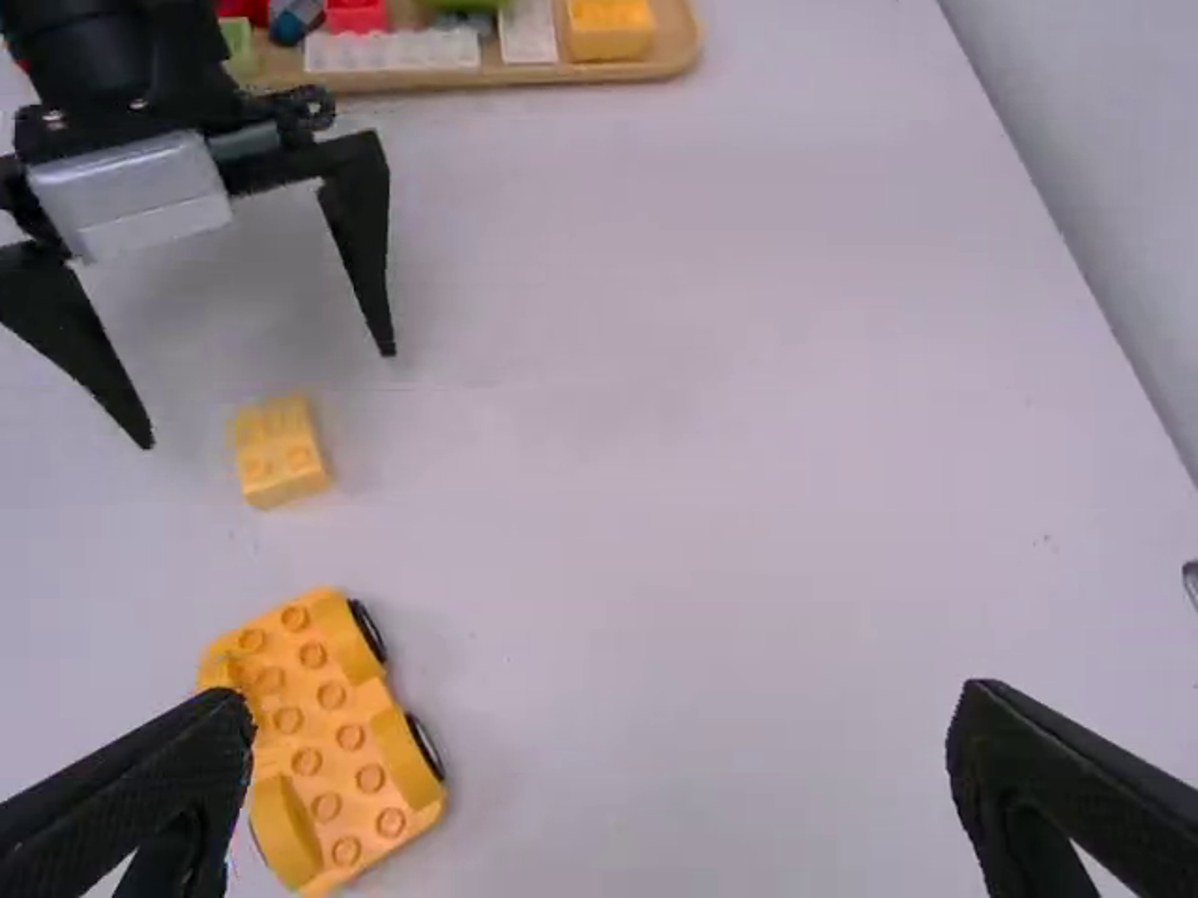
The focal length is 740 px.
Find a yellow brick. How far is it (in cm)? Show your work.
Position in the image: (281, 463)
Endpoints: (236, 463), (317, 440)
Apparent size = √((317 − 236)² + (463 − 440)²) = 84 px
Actual size ≈ 3.3 cm
Distance from the camera = focal length × actual size ÷ apparent size = 740 × 3.3 ÷ 84 = 29.1 cm
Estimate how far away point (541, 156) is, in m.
0.403
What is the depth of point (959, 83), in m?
0.461
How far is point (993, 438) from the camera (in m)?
0.352
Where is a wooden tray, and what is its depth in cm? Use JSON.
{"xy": [676, 47], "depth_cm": 44.5}
